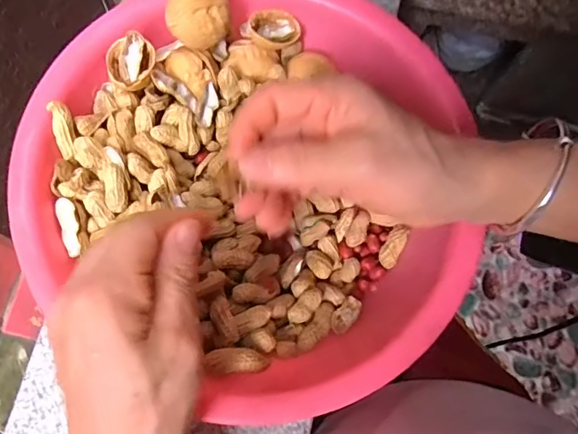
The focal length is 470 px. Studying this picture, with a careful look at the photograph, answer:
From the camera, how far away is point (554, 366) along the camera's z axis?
132.4 centimetres

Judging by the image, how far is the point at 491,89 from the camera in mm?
847

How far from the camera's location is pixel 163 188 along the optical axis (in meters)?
0.28

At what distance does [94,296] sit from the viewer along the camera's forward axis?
16.2 cm

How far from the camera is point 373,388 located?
245 mm

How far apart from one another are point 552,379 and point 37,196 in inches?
55.73

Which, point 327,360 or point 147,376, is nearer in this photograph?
point 147,376

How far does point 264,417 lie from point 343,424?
108mm

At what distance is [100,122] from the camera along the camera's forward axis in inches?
11.45

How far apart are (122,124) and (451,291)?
213mm

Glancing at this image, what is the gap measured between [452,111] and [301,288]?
0.458ft

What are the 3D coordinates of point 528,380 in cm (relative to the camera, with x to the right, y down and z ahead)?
(63.3, 44.1, 131.0)

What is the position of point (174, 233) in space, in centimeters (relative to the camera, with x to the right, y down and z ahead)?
(-4.9, 0.7, 19.6)

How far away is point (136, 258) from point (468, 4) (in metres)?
0.59

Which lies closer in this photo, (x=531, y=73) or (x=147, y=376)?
(x=147, y=376)

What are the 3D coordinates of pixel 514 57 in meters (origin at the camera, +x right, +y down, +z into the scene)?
(0.343, -0.244, 0.789)

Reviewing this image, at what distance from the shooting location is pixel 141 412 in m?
0.17

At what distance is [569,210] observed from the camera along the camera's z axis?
9.59 inches

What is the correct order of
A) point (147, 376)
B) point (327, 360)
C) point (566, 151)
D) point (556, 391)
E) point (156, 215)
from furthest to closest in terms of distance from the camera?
point (556, 391), point (327, 360), point (566, 151), point (156, 215), point (147, 376)

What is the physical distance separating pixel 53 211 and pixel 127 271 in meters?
0.13

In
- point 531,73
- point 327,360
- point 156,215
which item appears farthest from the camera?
point 531,73

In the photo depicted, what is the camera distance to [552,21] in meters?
0.62

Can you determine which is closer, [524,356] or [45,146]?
[45,146]
